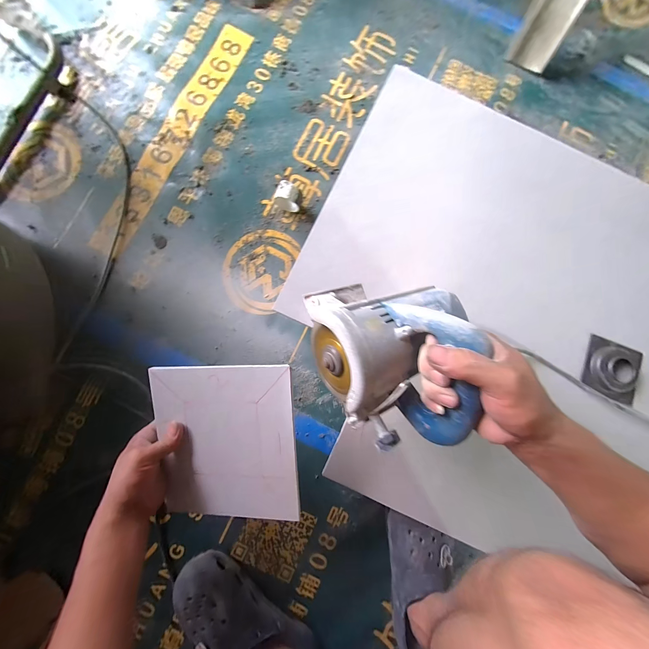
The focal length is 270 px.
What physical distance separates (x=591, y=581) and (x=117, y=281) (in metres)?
0.690

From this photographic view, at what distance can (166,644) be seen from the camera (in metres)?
0.441

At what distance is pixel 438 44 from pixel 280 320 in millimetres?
711

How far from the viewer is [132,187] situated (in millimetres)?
536

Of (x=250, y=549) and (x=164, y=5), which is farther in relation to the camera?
(x=164, y=5)

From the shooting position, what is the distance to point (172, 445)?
0.350 metres

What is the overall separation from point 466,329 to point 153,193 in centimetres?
61.0

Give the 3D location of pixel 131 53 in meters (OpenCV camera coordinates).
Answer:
(-0.405, -0.567, 0.571)

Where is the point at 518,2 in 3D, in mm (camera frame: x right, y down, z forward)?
(439, -727, 615)

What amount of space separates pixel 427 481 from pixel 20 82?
1120mm

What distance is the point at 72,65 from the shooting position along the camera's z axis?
0.556 m

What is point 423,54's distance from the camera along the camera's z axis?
59.9 cm

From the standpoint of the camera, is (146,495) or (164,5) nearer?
(146,495)

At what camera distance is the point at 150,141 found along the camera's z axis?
1.803 feet

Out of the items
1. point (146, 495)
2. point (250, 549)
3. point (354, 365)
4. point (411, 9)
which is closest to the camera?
point (354, 365)

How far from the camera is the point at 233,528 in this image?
472 mm

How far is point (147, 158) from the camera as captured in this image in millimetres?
539

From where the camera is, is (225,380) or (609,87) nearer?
(225,380)

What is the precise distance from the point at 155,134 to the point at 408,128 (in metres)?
0.498

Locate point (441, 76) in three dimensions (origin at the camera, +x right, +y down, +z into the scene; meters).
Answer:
(0.257, -0.542, 0.596)

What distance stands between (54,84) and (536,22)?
0.981m

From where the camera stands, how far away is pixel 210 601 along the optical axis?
40.9cm

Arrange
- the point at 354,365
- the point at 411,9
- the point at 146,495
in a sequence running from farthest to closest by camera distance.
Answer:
the point at 411,9
the point at 146,495
the point at 354,365
